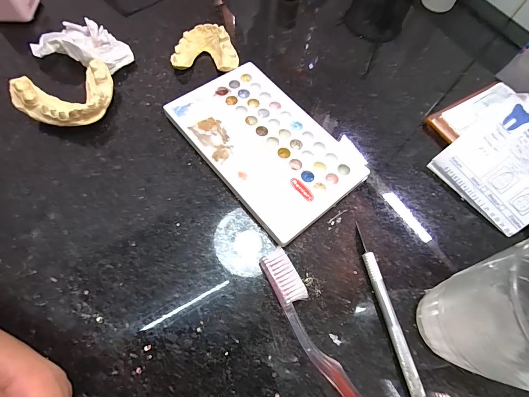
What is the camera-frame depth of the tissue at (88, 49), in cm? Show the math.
Edges: (39, 38), (134, 60)
True size parallel to the image plane ≈ 9.0 cm
Size in pixels = √((134 − 39)² + (60 − 38)²) = 98 px
Focal length ≈ 290 px
Distance from the camera = focal length × true size / size in pixels = 290 × 9.0 / 98 = 26.6 cm
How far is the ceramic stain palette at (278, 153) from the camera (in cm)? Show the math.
Edges: (212, 80), (326, 212)
True size parallel to the image plane ≈ 14.5 cm
Size in pixels = √((326 − 212)² + (212 − 80)²) = 174 px
Distance from the camera = focal length × true size / size in pixels = 290 × 14.5 / 174 = 24.2 cm
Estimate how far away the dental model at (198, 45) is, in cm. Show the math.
Edges: (170, 58), (239, 58)
True size parallel to the image plane ≈ 6.6 cm
Size in pixels = 239 − 170 = 69 px
Distance from the camera = focal length × true size / size in pixels = 290 × 6.6 / 69 = 27.7 cm
